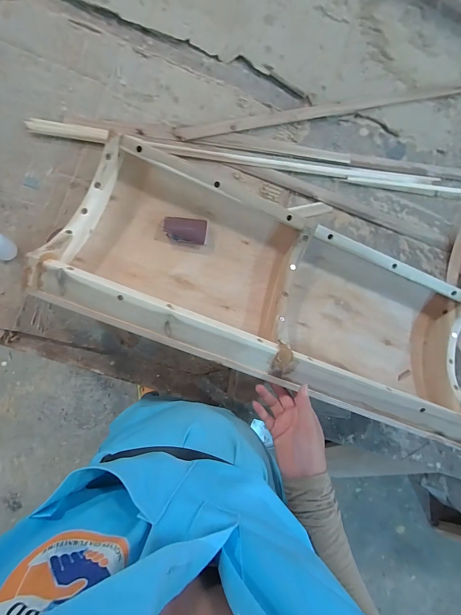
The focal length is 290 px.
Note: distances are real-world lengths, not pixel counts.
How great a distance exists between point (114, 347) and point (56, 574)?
0.358 m

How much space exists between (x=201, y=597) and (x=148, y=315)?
27.7 cm

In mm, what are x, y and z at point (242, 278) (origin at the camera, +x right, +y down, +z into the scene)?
(19, -49, 532)

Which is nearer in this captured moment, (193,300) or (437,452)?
(193,300)

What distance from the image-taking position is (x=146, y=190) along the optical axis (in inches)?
19.86

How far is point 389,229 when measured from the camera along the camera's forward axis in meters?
0.629

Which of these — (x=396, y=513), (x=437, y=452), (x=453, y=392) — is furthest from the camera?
(x=396, y=513)

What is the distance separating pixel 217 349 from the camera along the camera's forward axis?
1.312 ft

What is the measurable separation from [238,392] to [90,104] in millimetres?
557

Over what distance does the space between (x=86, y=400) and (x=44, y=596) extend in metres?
1.213

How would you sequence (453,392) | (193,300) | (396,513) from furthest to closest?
(396,513), (453,392), (193,300)

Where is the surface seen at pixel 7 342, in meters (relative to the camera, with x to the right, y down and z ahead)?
(-0.364, 0.059, 0.447)

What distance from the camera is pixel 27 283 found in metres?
0.347

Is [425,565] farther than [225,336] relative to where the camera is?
Yes

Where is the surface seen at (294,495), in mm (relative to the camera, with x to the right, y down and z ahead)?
(79, 237, 360)

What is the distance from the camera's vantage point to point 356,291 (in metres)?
0.592

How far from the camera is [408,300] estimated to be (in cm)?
61.0

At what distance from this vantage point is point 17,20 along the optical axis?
49.2cm

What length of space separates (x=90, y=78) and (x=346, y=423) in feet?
2.570

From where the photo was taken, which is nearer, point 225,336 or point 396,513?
point 225,336

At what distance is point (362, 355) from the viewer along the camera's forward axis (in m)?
0.549

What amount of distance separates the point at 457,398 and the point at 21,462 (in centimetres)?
149.4

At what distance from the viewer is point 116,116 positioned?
521 millimetres
